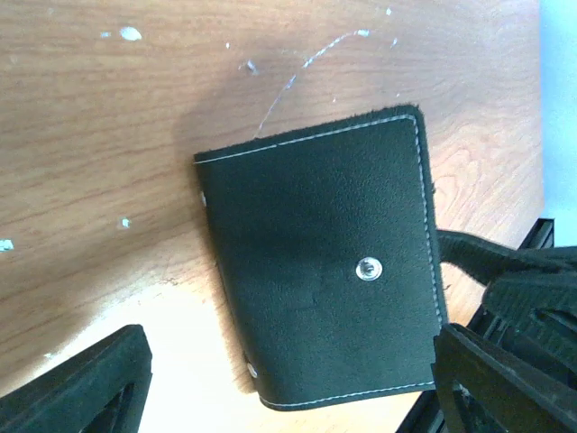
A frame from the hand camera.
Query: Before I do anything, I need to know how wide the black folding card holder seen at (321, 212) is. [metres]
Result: Approx. 0.078 meters.
